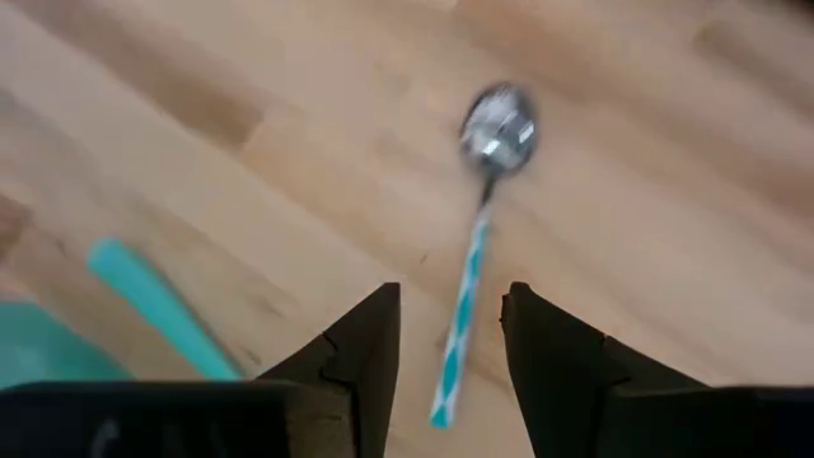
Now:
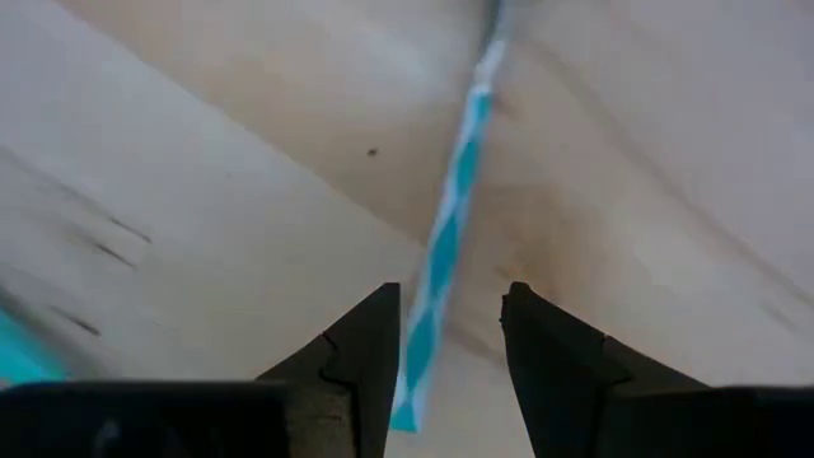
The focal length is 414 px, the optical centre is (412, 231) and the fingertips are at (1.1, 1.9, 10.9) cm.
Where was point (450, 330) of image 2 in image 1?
[469, 362]
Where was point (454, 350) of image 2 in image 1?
[473, 376]
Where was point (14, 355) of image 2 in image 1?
[220, 367]
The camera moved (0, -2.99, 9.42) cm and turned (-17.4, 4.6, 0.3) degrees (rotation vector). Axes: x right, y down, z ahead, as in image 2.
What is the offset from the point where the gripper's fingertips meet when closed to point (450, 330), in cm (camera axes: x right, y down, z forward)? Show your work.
In image 1: (469, 362)
Lens distortion: small
Without the rotation = (469, 362) rotated by (17.4, -4.6, -0.3) degrees = (434, 231)
Disparity in y = 231 − 330 = -99 px
Pixels from centre = 231 − 231 = 0 px
Depth = (focal length × move down − pixels from centre × move ahead) / disparity = (414 × (-2.99) − 0 × 9.42) / (-99) = (-1237.86 − 0) / (-99) = -1237.86 / (-99) = 12.5 cm
Right of the camera = (x − centre x) × depth / focal length = (450 − 412) × 12.5 / 414 = 1.1 cm
Down from the camera = (y − centre y) × depth / focal length = (330 − 231) × 12.5 / 414 = 3.0 cm
Offset = (right, down, depth) − fingertips = (1.1, 3.0, 12.5) − (1.1, 1.9, 10.9) = (0.0, 1.1, 1.6) cm
Between the fingers? maybe
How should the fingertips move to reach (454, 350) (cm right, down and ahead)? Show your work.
In image 1: (473, 376)
Lens distortion: small
Without the rotation = (473, 376) rotated by (17.4, -4.6, -0.3) degrees = (437, 244)
Disparity in y = 244 − 350 = -106 px
Pixels from centre = 244 − 231 = 13 px
Depth = (focal length × move down − pixels from centre × move ahead) / disparity = (414 × (-2.99) − 13 × 9.42) / (-106) = (-1237.86 − 122.46) / (-106) = -1360.32 / (-106) = 12.8 cm
Right of the camera = (x − centre x) × depth / focal length = (454 − 412) × 12.8 / 414 = 1.3 cm
Down from the camera = (y − centre y) × depth / focal length = (350 − 231) × 12.8 / 414 = 3.7 cm
Offset = (right, down, depth) − fingertips = (1.3, 3.7, 12.8) − (1.1, 1.9, 10.9) = (0.2, 1.8, 1.9) cm
Between the fingers? no
